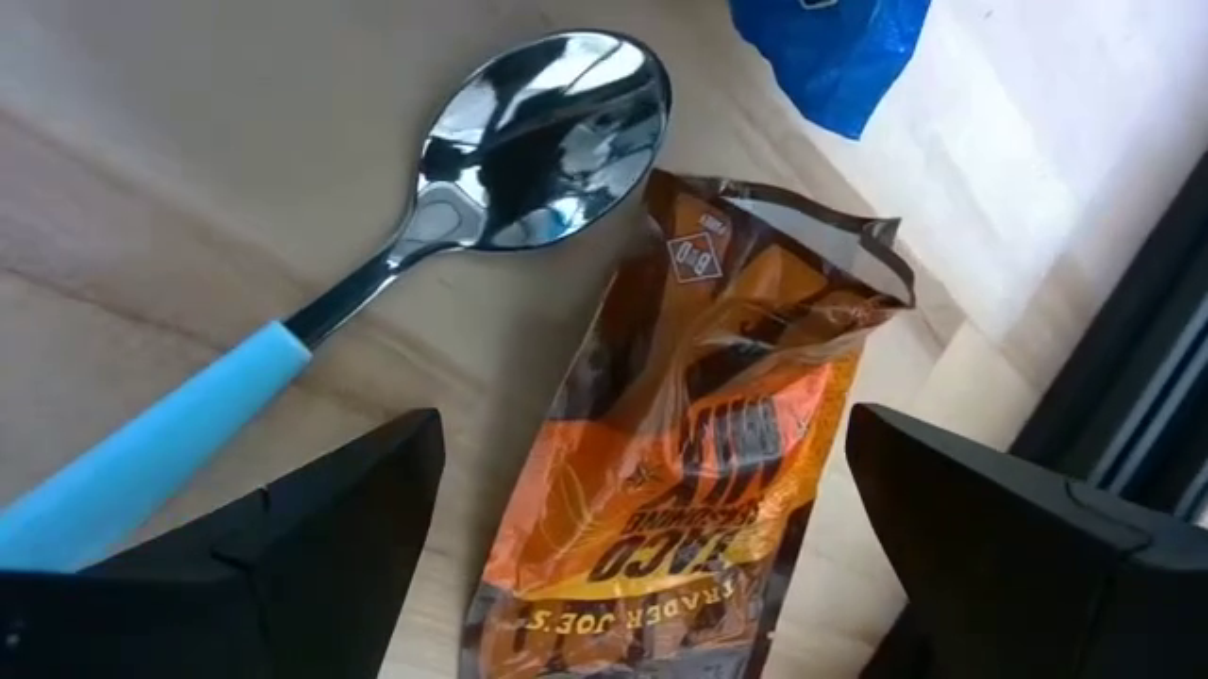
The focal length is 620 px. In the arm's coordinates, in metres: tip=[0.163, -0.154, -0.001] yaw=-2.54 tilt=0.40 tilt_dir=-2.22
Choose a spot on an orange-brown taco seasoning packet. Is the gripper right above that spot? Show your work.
Orange-brown taco seasoning packet: at (703, 453)
Going straight down, the gripper lands at: (659, 441)
Offset right in the image ≈ 0.005 m
Offset up in the image ≈ 0.000 m
Image right, in the arm's axes = (cos(yaw), sin(yaw)) = (cos(-2.54), sin(-2.54)) = (-0.824, -0.566)
Image up, in the arm's axes = (-sin(yaw), cos(yaw)) = (0.566, -0.824)
Move = offset right * image right + offset up * image up = 0.005 * (-0.824, -0.566) + 0.000 * (0.566, -0.824) = (-0.004, -0.003) m
New position = tip + move = (0.163, -0.154) + (-0.004, -0.003) = (0.159, -0.157) m
Distance to move = sqrt((-0.004)^2 + (-0.003)^2) = 0.005 m
Lined up (within 0.02 m)? 0.005 < 0.02, so yes
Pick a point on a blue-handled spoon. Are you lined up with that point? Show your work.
Blue-handled spoon: at (510, 140)
Going straight down, the gripper lands at: (659, 441)
Offset right in the image ≈ -0.025 m
Offset up in the image ≈ 0.051 m
Image right, in the arm's axes = (cos(yaw), sin(yaw)) = (cos(-2.54), sin(-2.54)) = (-0.824, -0.566)
Image up, in the arm's axes = (-sin(yaw), cos(yaw)) = (0.566, -0.824)
Move = offset right * image right + offset up * image up = -0.025 * (-0.824, -0.566) + 0.051 * (0.566, -0.824) = (0.049, -0.028) m
New position = tip + move = (0.163, -0.154) + (0.049, -0.028) = (0.212, -0.182) m
Distance to move = sqrt(0.049^2 + (-0.028)^2) = 0.056 m
Lined up (within 0.02 m)? 0.056 >= 0.02, so no
